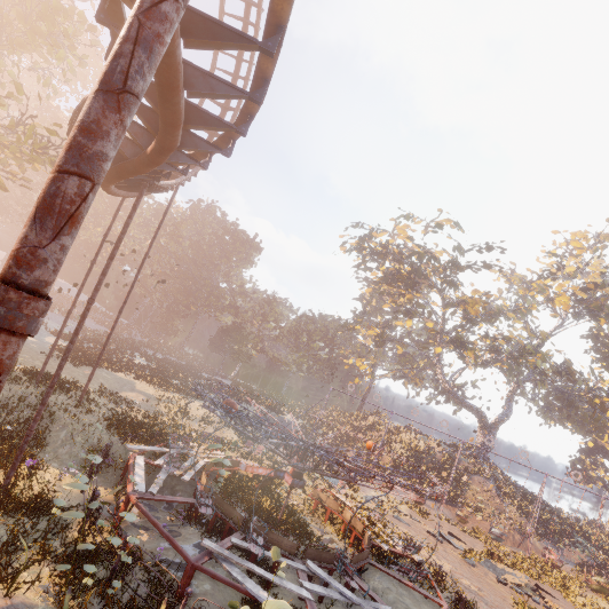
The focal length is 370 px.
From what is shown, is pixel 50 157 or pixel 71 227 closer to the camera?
pixel 71 227

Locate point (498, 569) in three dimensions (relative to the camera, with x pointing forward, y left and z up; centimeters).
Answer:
(2036, -1083, -1496)

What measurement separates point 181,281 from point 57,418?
50171 millimetres

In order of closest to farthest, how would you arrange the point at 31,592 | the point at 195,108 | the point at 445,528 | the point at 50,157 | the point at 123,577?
the point at 195,108 < the point at 31,592 < the point at 123,577 < the point at 50,157 < the point at 445,528

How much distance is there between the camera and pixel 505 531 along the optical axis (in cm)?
3107

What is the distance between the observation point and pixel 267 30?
4604mm

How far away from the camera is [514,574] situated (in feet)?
66.8

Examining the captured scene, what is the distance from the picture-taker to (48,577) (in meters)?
7.30

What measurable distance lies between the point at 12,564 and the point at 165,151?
9096 millimetres

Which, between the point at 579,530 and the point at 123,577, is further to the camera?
the point at 579,530

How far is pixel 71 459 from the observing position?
12.8m

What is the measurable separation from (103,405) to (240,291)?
5481cm

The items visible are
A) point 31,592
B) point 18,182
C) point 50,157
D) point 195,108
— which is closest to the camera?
point 195,108

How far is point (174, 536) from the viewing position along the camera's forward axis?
1032 centimetres

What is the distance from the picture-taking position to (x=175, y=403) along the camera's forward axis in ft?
84.6

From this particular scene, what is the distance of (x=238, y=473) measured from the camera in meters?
17.8

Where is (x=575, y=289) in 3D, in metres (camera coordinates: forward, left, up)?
(42.32, -29.49, 1.47)

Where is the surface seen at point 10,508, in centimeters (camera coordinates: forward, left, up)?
(823, 720, -502)

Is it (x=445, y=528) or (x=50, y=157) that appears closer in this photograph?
(x=50, y=157)

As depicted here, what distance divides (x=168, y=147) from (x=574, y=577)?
118 feet

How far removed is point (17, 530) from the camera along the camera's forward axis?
7609mm

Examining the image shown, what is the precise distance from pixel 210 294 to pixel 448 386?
41.1m

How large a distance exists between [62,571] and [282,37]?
11117 millimetres
